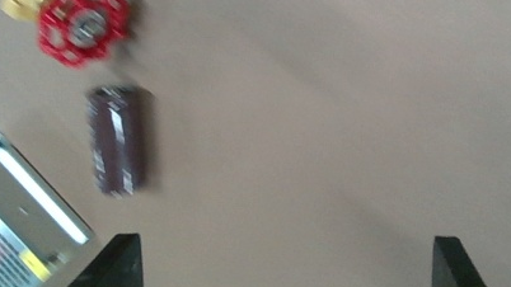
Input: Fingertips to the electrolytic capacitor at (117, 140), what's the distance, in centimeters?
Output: 16.9 centimeters
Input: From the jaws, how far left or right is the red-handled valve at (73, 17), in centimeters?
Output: left 11.7 centimeters
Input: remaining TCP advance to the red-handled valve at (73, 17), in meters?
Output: 0.098 meters
